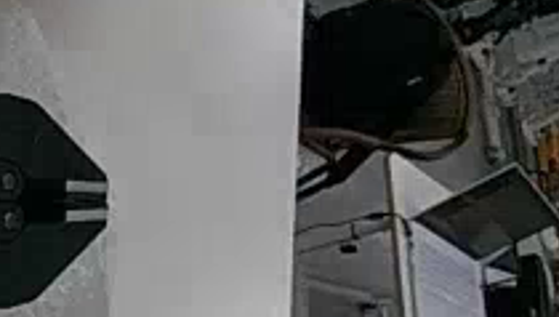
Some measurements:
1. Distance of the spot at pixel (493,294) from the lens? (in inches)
54.5 inches
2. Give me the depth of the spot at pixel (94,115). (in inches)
17.7 inches
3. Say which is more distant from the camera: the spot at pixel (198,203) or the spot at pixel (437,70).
the spot at pixel (437,70)
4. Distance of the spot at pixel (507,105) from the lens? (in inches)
196.6 inches
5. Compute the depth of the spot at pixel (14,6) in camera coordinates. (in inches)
16.5 inches
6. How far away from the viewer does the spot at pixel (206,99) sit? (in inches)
22.0 inches
